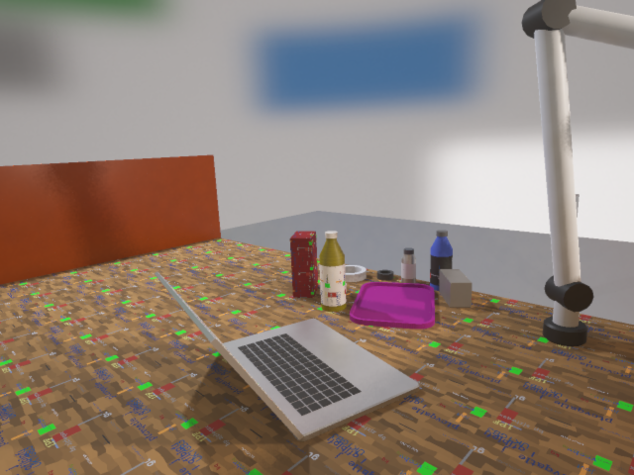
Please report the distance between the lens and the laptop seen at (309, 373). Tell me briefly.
The depth of the laptop seen at (309, 373) is 0.734 meters.
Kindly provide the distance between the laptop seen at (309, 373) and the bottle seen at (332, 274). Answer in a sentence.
A straight line from the laptop seen at (309, 373) to the bottle seen at (332, 274) would be 0.322 meters long.
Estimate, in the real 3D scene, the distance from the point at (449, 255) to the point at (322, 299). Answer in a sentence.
The segment joining the point at (449, 255) and the point at (322, 299) has a length of 0.369 meters.
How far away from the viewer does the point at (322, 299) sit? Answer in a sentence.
The camera is separated from the point at (322, 299) by 1.046 meters.
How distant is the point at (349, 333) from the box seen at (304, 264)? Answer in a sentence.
A straight line from the box seen at (304, 264) to the point at (349, 333) would be 0.270 meters long.
